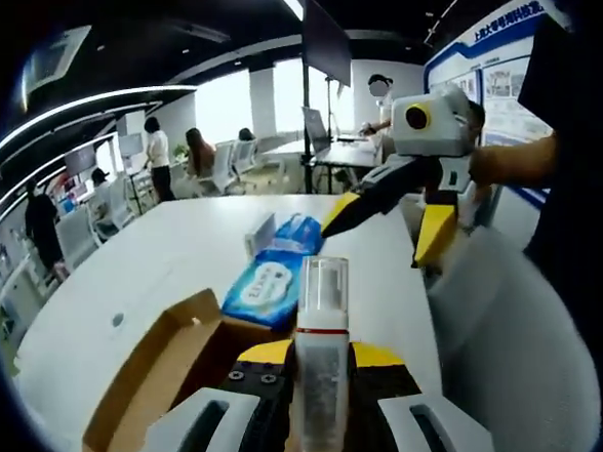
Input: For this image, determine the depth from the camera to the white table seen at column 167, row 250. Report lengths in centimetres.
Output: 53.1 cm.
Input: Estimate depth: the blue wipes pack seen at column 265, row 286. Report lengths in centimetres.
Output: Roughly 34.5 cm.
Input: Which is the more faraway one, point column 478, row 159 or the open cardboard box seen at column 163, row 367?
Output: The open cardboard box seen at column 163, row 367 is more distant.
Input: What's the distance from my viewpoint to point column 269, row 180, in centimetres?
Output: Its depth is about 360.8 cm.
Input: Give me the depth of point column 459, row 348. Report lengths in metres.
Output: 0.217 m.
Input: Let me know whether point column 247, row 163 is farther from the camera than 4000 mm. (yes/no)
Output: no
